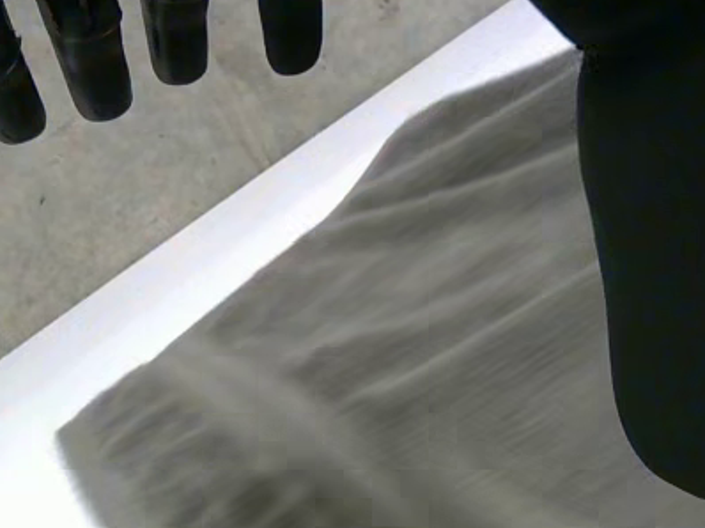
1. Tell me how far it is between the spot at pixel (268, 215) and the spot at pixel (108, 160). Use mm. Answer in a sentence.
The spot at pixel (268, 215) and the spot at pixel (108, 160) are 176 mm apart.
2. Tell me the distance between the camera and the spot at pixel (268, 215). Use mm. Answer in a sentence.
The spot at pixel (268, 215) is at a depth of 626 mm.
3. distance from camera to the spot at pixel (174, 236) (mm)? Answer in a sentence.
The spot at pixel (174, 236) is at a depth of 707 mm.
